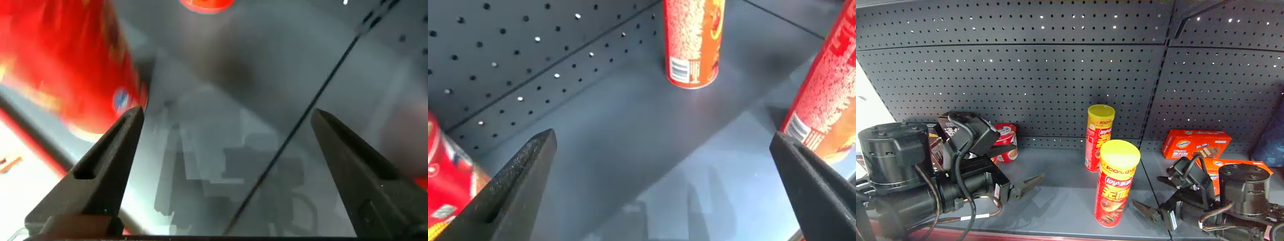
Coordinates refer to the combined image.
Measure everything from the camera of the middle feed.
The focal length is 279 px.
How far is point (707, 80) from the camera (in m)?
0.33
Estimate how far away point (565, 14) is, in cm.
28.7
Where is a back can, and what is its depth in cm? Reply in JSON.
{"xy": [690, 42], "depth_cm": 27.8}
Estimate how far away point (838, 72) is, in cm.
19.3
